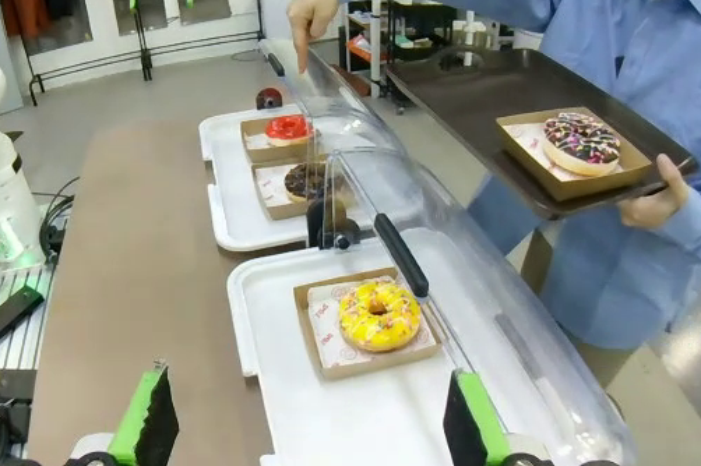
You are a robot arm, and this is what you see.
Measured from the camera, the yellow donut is 56.3 cm away.
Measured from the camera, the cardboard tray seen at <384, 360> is 52.6 cm away.
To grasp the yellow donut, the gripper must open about 9.2 cm.
